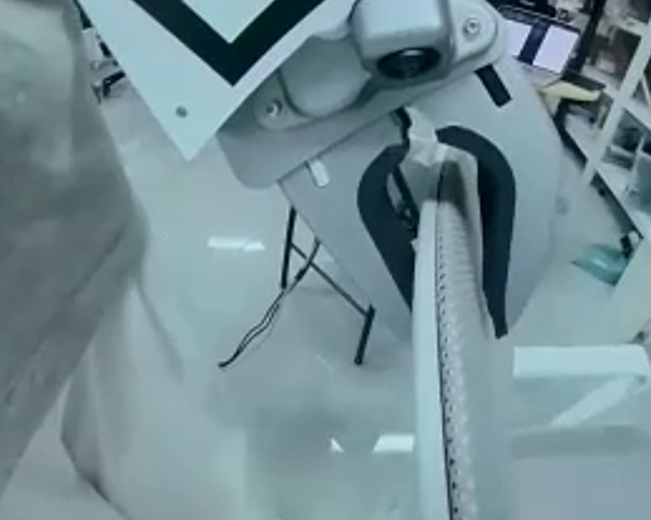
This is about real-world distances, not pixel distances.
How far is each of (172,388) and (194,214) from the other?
88.1 cm

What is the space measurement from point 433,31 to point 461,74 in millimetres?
33

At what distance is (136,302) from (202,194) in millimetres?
680

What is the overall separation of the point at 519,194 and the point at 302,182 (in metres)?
0.079

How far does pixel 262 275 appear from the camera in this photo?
1466mm

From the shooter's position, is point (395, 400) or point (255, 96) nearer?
point (255, 96)

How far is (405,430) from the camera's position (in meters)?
0.934

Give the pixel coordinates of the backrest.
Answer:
(451,415)

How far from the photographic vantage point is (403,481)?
0.826 meters

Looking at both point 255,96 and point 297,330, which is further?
point 297,330

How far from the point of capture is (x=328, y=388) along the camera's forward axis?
1.069 m

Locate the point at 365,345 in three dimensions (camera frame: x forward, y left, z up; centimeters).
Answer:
(108.6, -10.7, -24.0)

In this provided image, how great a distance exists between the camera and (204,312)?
134.3cm

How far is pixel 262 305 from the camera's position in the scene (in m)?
1.349

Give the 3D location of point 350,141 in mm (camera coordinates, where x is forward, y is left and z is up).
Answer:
(140, -7, 41)

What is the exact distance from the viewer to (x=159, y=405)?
42.59 inches

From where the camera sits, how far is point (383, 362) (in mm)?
1118

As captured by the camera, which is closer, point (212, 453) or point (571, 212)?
point (212, 453)
